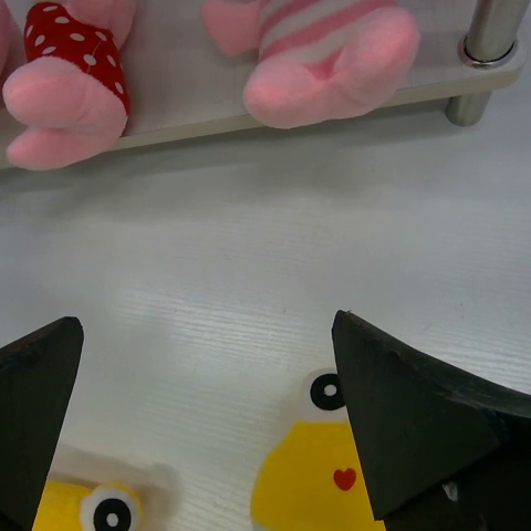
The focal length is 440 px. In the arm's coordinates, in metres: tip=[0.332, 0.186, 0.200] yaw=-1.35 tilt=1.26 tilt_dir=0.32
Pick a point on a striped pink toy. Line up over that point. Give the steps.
Striped pink toy: at (335, 58)
Going straight down, the gripper lands at: (293, 381)
Error right in the image ≈ 0.055 m
Error up in the image ≈ 0.143 m
Image right, in the arm's axes = (cos(yaw), sin(yaw)) = (cos(-1.35), sin(-1.35)) = (0.219, -0.976)
Image up, in the arm's axes = (-sin(yaw), cos(yaw)) = (0.976, 0.219)
Move = error right * image right + error up * image up = 0.055 * (0.219, -0.976) + 0.143 * (0.976, 0.219) = (0.152, -0.022) m
New position = tip + move = (0.332, 0.186) + (0.152, -0.022) = (0.484, 0.164) m
Distance to move = sqrt(0.152^2 + (-0.022)^2) = 0.154 m
Lined up before moving (within 0.02 m)? 0.154 >= 0.02, so no
